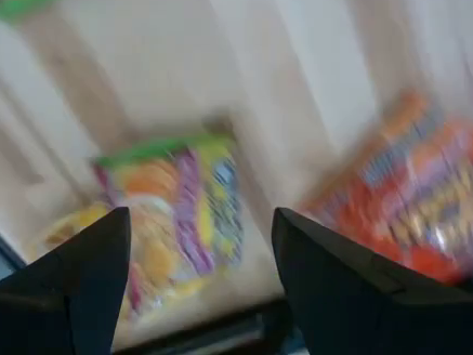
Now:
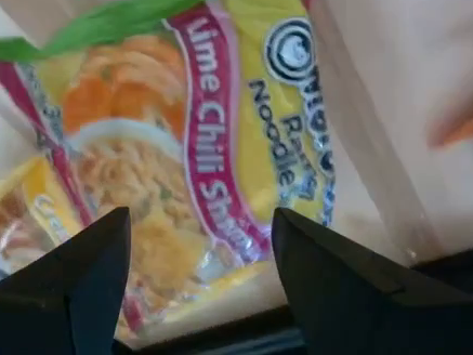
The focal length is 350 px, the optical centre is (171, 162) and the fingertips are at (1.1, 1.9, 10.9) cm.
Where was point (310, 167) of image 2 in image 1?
[229, 223]
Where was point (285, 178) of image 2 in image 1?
[217, 226]
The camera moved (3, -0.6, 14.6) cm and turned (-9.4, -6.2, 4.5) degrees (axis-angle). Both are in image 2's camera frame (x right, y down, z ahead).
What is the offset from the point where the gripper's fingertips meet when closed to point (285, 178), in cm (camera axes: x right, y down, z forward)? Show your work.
Match in image 1: (217, 226)
Lens distortion: small, but the parallax is too slight for a reliable depth
Depth ≈ 13.6 cm
Right of the camera = (x − centre x) × depth ÷ focal length = (285 − 171) × 13.6 ÷ 350 = 4.4 cm
Down from the camera = (y − centre y) × depth ÷ focal length = (178 − 162) × 13.6 ÷ 350 = 0.6 cm
From the fingertips = (right, down, depth) − fingertips = (4.4, 0.6, 13.6) − (1.1, 1.9, 10.9) = (3.3, -1.3, 2.7) cm
Between the fingers? no
